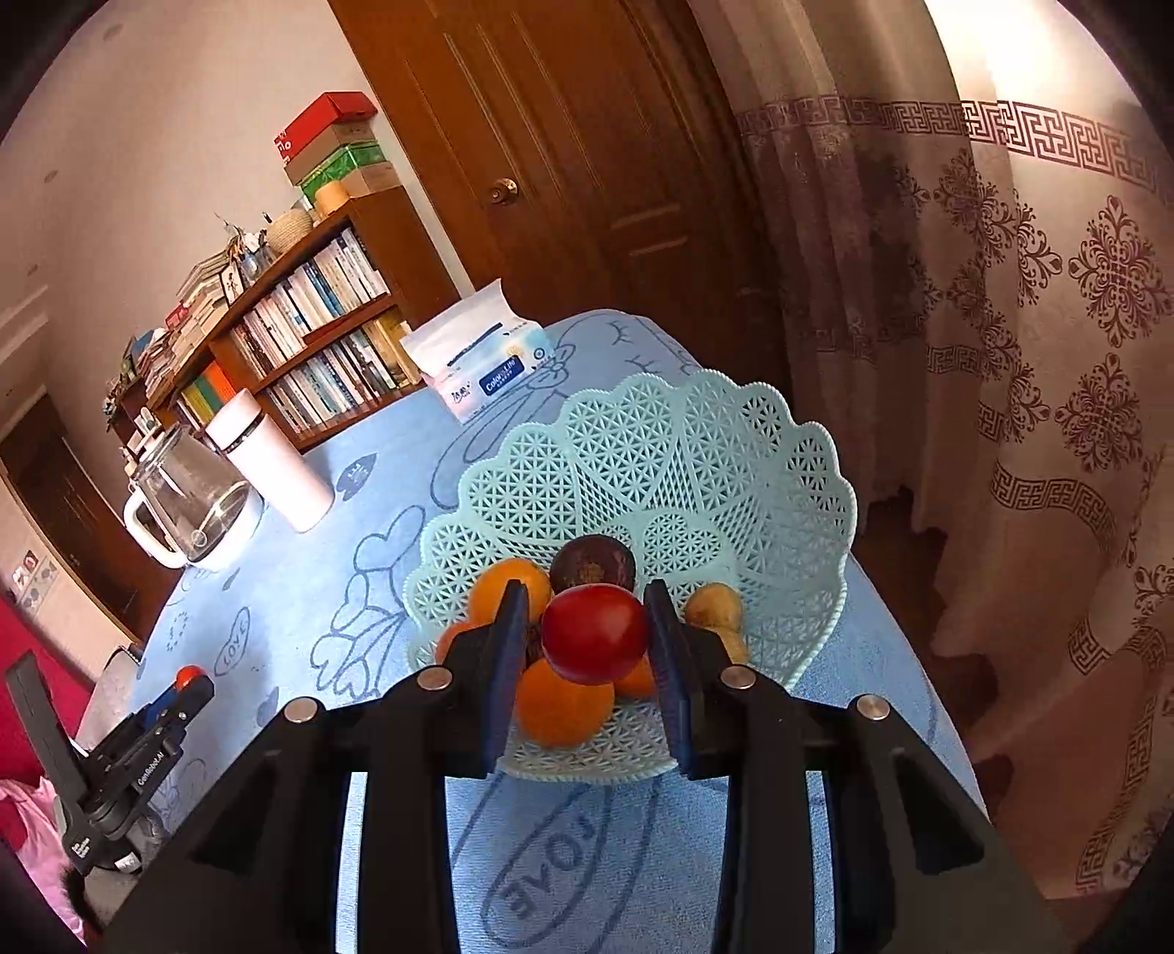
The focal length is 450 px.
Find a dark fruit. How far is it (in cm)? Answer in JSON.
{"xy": [596, 558], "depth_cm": 21.1}
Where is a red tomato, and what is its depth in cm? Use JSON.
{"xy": [593, 627], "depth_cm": 10.8}
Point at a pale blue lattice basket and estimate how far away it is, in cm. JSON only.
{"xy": [703, 475], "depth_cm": 24.6}
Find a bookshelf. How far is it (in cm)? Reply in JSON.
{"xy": [385, 223], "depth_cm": 88.0}
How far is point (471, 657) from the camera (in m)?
0.088
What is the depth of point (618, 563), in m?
0.209
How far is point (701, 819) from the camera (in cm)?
13.0
